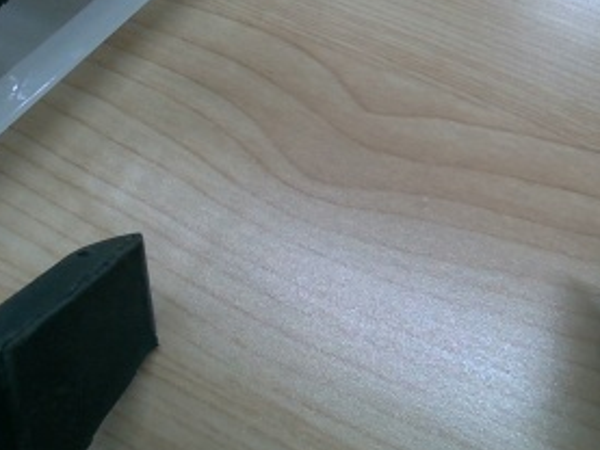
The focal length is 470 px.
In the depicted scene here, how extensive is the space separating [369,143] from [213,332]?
71mm

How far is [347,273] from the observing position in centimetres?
12.8

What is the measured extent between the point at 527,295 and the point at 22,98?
6.28 inches

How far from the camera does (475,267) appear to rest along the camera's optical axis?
125 millimetres

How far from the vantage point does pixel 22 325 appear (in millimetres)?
66

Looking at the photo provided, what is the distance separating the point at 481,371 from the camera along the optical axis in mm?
116

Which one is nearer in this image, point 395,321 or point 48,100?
point 395,321

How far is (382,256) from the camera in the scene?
0.423 ft

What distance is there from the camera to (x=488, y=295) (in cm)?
12.2

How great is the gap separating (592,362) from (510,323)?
0.022 metres

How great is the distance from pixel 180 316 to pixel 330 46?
98 mm

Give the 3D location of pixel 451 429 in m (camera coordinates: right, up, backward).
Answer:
(0.037, -0.050, -0.112)

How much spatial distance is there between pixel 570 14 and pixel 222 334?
15.4 cm

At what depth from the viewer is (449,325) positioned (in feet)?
0.395

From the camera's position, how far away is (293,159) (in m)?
0.143

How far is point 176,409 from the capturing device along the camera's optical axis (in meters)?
0.120

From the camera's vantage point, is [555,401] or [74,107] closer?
[555,401]

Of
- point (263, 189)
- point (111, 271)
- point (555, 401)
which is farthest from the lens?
point (263, 189)

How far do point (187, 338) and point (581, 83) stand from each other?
14.2 centimetres

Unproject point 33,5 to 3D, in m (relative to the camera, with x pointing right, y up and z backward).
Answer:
(-0.089, 0.074, -0.166)

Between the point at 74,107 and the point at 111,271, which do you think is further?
the point at 74,107

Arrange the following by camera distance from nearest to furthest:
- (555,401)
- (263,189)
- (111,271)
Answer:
(111,271) < (555,401) < (263,189)

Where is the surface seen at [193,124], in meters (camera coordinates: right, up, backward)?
(-0.033, 0.031, -0.150)
